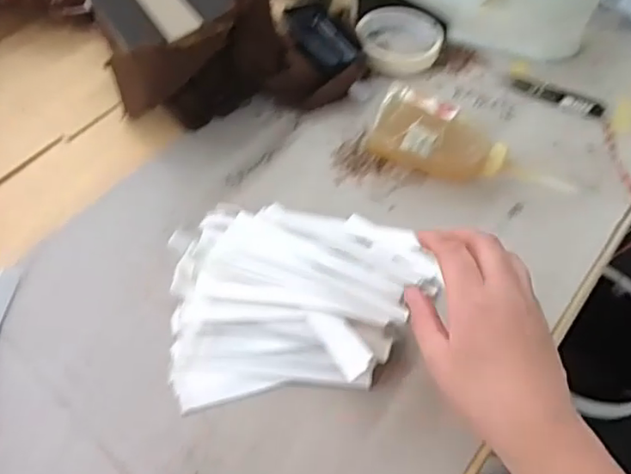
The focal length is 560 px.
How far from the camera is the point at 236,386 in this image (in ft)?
1.33

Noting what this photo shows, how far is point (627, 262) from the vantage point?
92.29 inches

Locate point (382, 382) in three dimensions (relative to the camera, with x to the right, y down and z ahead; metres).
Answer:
(0.047, 0.102, 0.415)

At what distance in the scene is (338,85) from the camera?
1.808ft

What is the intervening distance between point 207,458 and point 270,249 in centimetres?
15.3

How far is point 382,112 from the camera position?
48.4 cm

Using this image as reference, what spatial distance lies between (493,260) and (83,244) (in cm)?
33.2

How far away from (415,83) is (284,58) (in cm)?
14.4

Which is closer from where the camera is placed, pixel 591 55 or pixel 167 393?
pixel 167 393

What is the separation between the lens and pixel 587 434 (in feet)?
1.07

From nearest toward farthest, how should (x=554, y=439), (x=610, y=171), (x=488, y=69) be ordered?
(x=554, y=439), (x=610, y=171), (x=488, y=69)

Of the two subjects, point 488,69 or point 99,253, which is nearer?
point 99,253

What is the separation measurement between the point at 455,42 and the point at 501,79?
0.07 metres

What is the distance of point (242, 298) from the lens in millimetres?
415

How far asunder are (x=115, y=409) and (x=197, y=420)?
0.198ft

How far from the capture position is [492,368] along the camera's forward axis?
332 millimetres

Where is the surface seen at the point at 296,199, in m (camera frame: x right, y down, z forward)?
(-0.018, -0.035, 0.499)

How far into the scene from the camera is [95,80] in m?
0.58

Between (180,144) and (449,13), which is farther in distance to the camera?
(449,13)

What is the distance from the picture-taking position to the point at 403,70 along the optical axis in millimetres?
581

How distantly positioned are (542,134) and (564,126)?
2.6 centimetres

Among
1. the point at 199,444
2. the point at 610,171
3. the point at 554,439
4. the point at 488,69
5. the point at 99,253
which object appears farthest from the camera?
the point at 488,69

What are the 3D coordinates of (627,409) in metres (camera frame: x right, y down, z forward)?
(0.461, 0.251, 0.887)
